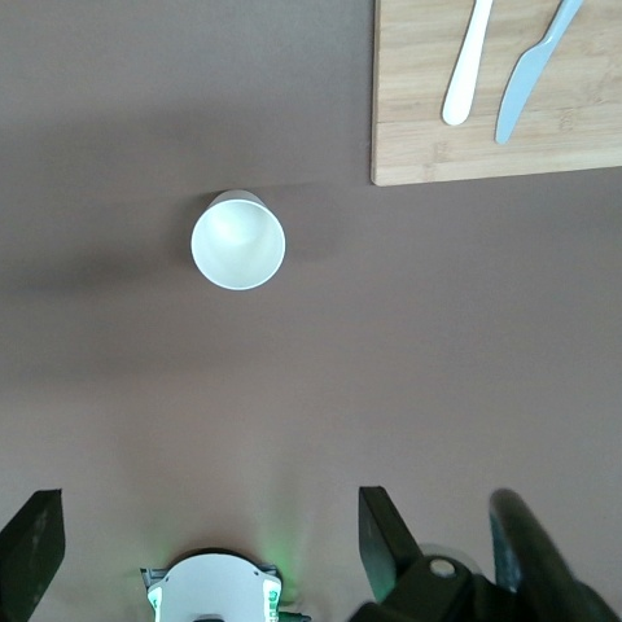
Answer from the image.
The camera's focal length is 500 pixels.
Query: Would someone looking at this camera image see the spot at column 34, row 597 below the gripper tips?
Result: Yes
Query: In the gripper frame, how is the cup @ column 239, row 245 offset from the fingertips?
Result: Right by 0.9 cm; up by 8.7 cm; forward by 32.7 cm
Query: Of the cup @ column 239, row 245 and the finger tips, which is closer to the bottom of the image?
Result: The finger tips
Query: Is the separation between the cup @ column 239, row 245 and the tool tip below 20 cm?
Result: No
